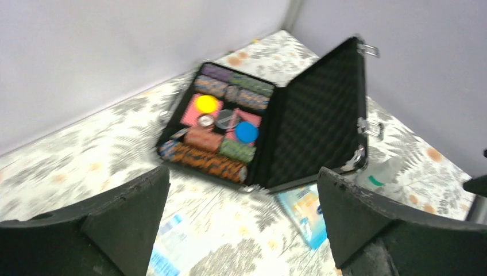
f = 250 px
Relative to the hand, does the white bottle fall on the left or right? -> Confirmed: right.
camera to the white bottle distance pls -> Somewhere near 499 millimeters.
